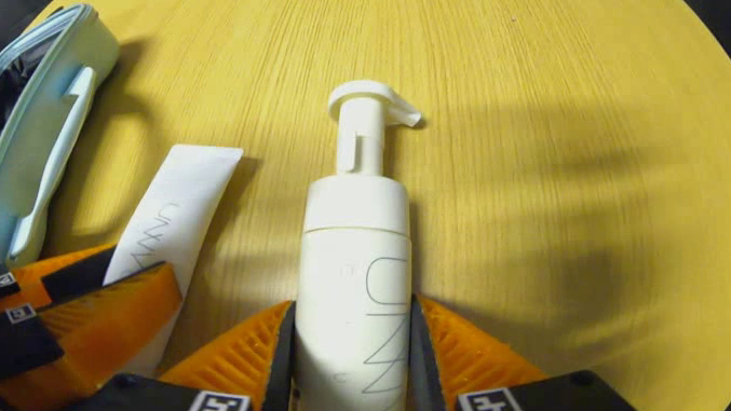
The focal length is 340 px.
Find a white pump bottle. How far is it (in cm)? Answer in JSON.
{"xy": [356, 245], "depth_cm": 12.5}
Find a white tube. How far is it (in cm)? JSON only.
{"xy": [164, 232], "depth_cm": 15.2}
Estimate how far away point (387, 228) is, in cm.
13.1
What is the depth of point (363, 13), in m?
0.240
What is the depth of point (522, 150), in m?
0.173
